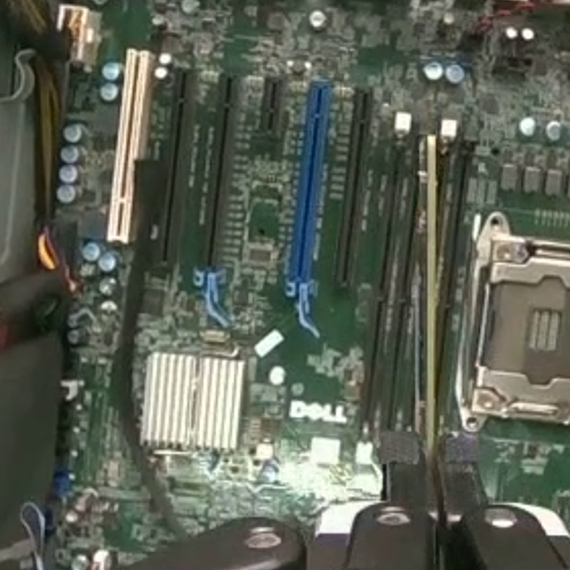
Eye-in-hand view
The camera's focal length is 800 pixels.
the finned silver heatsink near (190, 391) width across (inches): 1.7
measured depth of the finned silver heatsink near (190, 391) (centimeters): 36.6
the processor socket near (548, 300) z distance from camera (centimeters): 37.1
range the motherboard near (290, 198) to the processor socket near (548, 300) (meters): 0.128
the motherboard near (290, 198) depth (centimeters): 37.0
